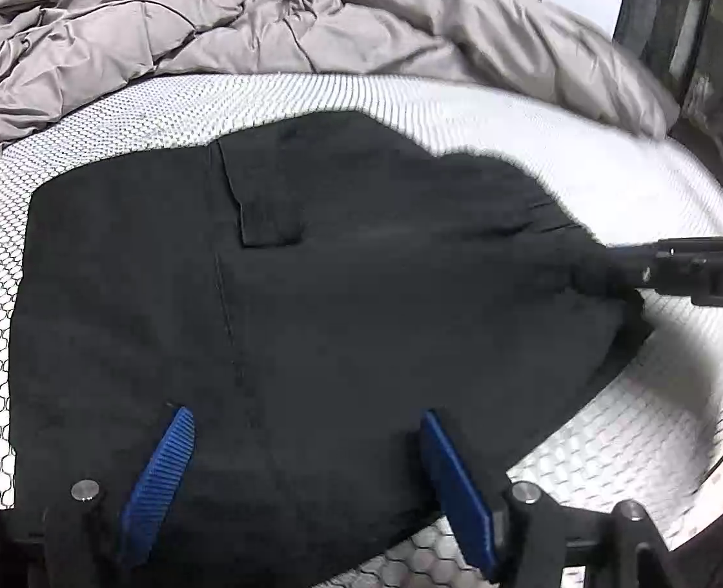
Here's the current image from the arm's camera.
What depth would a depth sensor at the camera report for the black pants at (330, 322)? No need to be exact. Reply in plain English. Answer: The camera is 15 centimetres from the black pants at (330, 322).
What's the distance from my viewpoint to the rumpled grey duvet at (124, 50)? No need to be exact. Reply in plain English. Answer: 44 centimetres or so.
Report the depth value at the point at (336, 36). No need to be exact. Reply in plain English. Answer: Estimated at 56 centimetres.
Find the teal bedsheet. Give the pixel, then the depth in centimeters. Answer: The camera can't see the teal bedsheet from here.
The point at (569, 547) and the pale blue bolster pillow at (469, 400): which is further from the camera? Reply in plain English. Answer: The camera can't see the pale blue bolster pillow from here.
